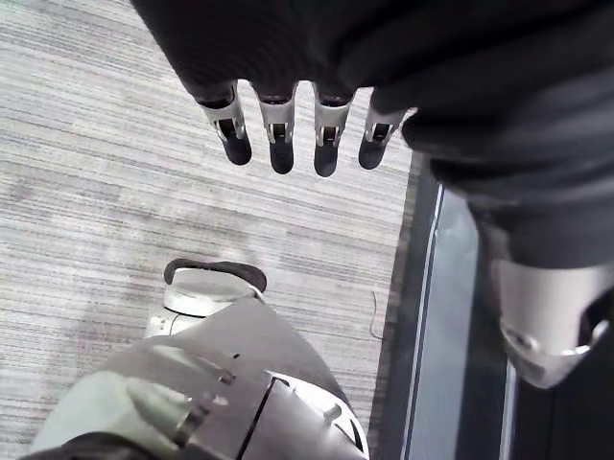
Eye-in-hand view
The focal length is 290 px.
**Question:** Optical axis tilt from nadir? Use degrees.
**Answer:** 13

